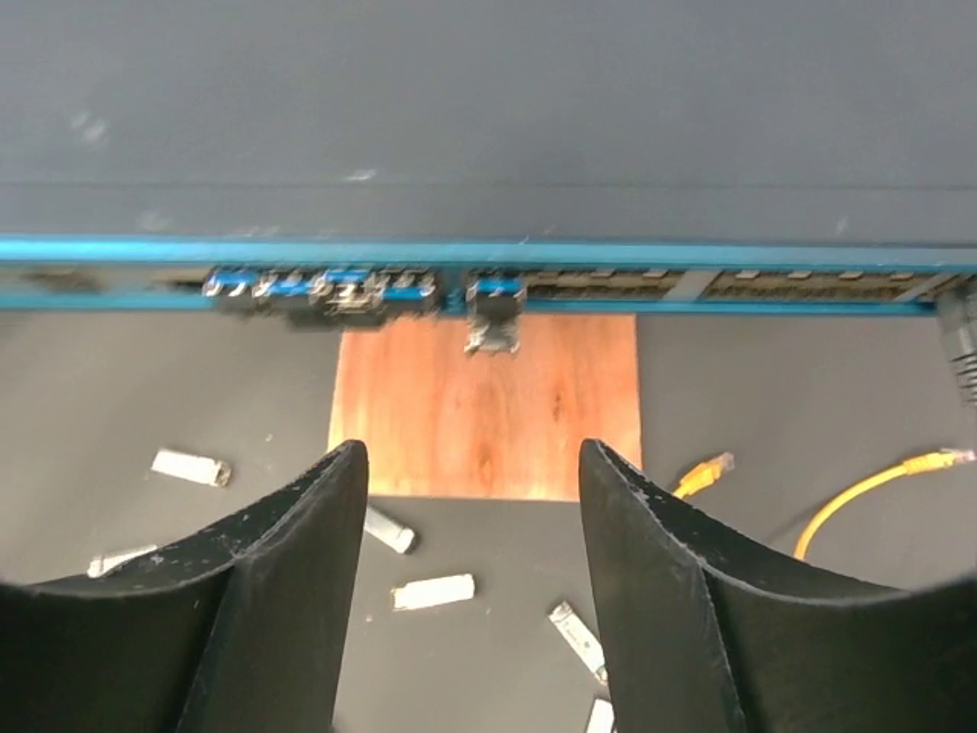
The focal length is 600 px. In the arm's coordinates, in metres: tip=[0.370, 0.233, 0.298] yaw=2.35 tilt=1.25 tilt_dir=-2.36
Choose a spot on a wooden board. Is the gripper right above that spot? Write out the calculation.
Wooden board: at (480, 426)
Where the gripper would land: (482, 552)
Gap right in the picture ≈ -0.002 m
Gap up in the picture ≈ 0.085 m
Picture right, in the arm's axes = (cos(yaw), sin(yaw)) = (cos(2.35), sin(2.35)) = (-0.703, 0.711)
Picture up, in the arm's axes = (-sin(yaw), cos(yaw)) = (-0.711, -0.703)
Move = gap right × picture right + gap up × picture up = -0.002 × (-0.703, 0.711) + 0.085 × (-0.711, -0.703) = (-0.059, -0.061) m
New position = tip + move = (0.370, 0.233) + (-0.059, -0.061) = (0.311, 0.172) m
Length of the move = √((-0.059)² + (-0.061)²) = 0.085 m
Lined up (within 0.02 m)? 0.085 ≥ 0.02, so no
